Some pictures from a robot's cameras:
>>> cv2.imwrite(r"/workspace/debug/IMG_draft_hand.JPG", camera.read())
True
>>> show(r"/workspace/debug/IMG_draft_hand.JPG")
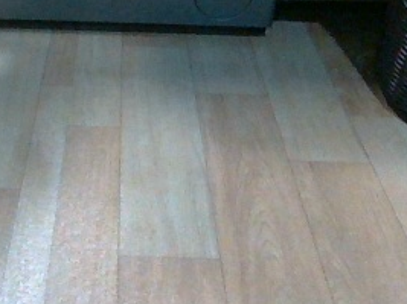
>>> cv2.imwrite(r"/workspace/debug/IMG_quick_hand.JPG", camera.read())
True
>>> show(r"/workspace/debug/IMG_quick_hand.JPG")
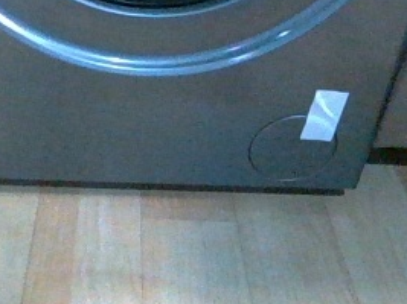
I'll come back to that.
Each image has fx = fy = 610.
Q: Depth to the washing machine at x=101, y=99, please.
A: 755mm
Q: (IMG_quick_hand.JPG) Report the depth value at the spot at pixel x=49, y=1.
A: 647mm
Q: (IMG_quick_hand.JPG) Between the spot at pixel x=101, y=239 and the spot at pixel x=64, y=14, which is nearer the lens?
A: The spot at pixel x=64, y=14
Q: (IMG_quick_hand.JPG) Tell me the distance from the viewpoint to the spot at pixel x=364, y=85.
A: 767mm
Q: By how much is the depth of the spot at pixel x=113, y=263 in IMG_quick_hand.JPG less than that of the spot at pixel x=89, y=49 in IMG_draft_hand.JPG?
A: 341mm
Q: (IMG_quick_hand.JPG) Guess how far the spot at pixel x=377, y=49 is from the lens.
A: 729mm
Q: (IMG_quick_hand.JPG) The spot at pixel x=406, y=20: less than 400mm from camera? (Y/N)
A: N
